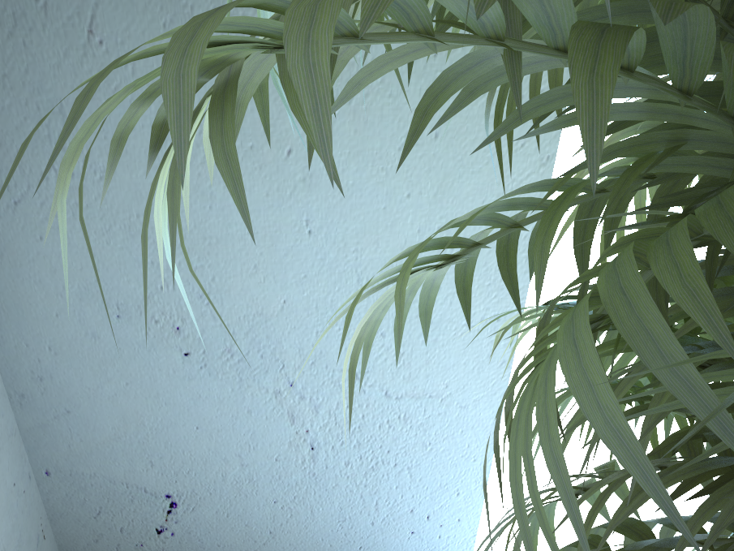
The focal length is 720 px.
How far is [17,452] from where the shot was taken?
1633 mm

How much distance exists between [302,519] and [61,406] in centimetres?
67

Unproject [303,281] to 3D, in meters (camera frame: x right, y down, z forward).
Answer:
(-0.13, 0.01, 1.44)

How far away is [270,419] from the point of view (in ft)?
5.42

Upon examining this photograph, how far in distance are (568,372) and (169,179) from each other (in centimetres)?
15

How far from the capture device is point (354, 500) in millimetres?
1826

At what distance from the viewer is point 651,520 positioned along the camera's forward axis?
16.8 inches

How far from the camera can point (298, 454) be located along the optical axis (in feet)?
5.66

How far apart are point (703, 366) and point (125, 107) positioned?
108cm

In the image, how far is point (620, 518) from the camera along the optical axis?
13.1 inches

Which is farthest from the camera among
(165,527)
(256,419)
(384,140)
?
(165,527)

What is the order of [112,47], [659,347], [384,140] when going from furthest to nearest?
[384,140] > [112,47] > [659,347]

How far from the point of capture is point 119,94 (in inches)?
8.5

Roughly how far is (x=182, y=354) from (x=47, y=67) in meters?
0.63

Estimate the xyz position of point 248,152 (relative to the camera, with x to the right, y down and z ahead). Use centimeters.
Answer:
(-21, -22, 128)

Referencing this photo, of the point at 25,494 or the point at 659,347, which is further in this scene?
the point at 25,494

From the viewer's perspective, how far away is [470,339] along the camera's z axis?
1.55 m

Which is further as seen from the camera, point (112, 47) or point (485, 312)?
point (485, 312)

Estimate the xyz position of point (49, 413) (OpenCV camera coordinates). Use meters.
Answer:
(-0.72, 0.31, 1.62)

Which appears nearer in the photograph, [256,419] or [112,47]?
[112,47]

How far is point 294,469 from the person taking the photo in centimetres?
175

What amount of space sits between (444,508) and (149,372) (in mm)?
837

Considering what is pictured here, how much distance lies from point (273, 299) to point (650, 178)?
1143 mm
